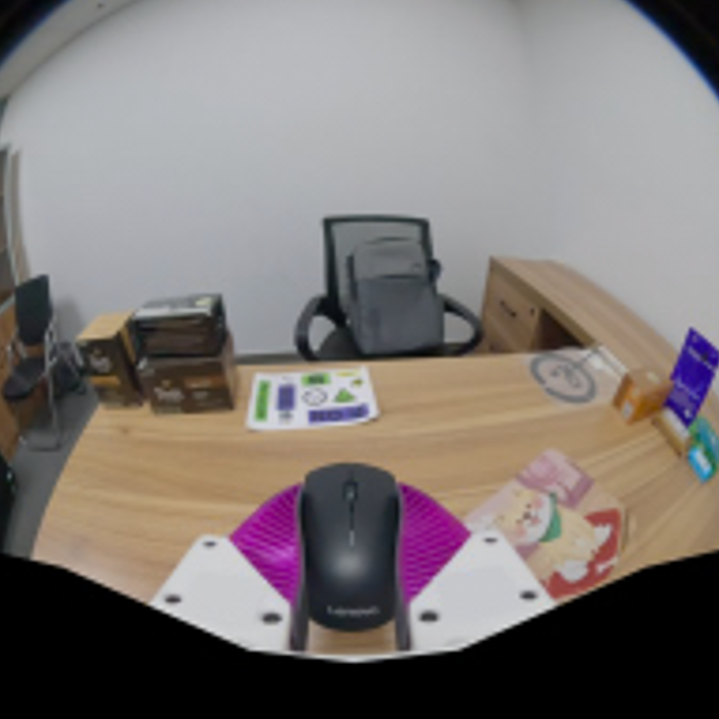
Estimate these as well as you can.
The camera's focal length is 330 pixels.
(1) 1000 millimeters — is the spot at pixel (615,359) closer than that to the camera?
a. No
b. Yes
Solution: b
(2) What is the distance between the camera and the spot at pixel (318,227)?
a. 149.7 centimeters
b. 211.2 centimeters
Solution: a
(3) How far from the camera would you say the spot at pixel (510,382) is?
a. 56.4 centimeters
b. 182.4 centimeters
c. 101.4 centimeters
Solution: a
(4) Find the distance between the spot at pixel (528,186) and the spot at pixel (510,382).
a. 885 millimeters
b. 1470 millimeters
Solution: b
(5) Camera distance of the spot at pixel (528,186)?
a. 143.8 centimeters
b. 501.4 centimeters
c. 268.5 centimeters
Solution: a
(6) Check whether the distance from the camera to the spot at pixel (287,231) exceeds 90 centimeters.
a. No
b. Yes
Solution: b
